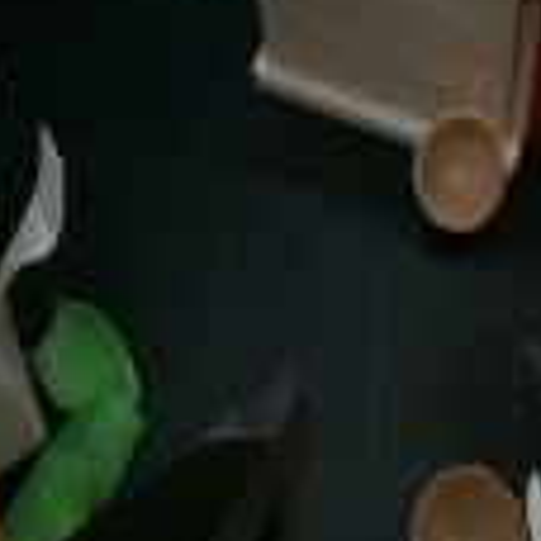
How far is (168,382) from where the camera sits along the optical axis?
0.38 metres

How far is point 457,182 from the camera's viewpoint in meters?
0.38

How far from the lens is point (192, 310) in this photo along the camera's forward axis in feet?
1.31

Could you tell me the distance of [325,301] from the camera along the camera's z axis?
1.271 ft
